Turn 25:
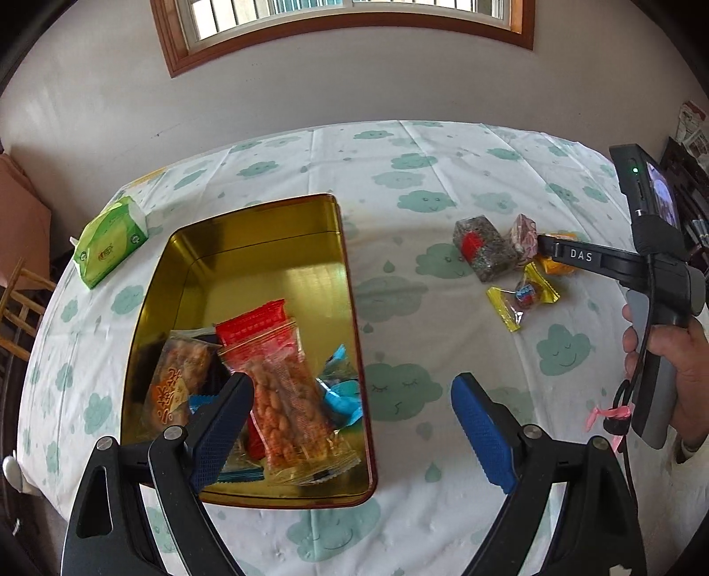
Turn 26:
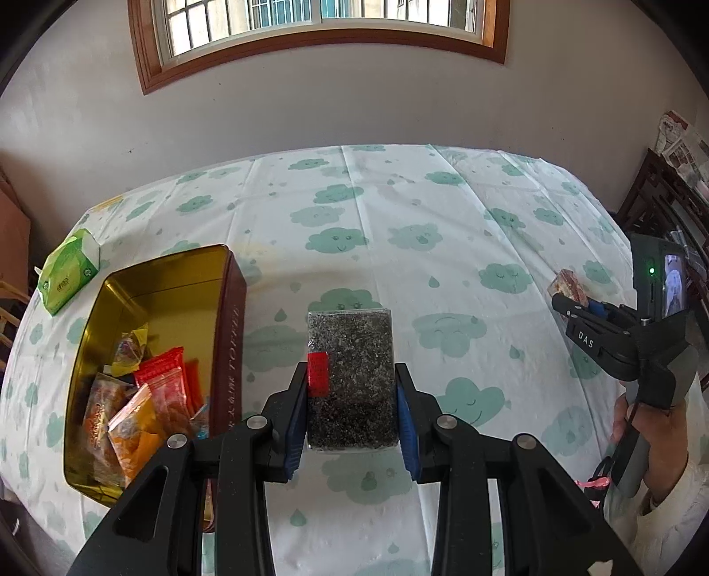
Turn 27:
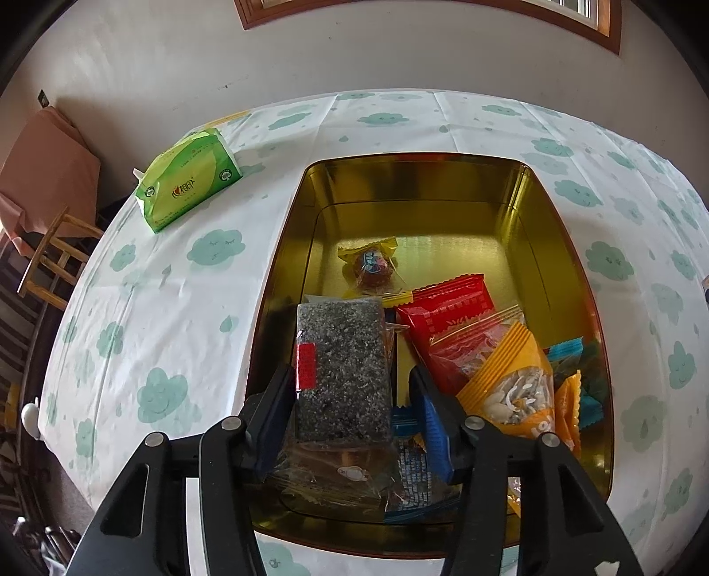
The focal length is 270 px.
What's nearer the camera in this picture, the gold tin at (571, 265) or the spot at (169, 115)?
The gold tin at (571, 265)
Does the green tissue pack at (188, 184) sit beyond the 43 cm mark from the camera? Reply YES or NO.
NO
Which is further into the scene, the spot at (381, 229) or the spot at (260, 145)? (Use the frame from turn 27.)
The spot at (260, 145)
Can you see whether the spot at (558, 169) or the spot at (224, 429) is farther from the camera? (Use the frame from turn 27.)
The spot at (558, 169)
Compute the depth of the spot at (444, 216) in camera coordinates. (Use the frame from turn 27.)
21 cm
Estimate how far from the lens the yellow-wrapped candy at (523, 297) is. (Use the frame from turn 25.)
19 cm
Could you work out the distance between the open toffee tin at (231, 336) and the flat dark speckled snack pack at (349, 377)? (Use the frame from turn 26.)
14 cm
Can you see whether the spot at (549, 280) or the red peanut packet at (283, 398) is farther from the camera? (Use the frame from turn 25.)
The spot at (549, 280)
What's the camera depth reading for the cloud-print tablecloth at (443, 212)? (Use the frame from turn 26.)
33 cm
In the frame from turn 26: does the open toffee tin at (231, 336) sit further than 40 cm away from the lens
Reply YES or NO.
NO
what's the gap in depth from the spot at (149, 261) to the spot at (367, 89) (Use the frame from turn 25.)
57 cm
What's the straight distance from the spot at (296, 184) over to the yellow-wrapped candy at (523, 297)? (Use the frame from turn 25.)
30 cm
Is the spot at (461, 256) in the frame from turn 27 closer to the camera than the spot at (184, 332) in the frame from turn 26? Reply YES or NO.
YES
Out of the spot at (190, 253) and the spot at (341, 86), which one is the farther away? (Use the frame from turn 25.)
The spot at (341, 86)
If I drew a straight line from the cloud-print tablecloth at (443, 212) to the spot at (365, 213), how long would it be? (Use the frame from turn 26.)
10 cm
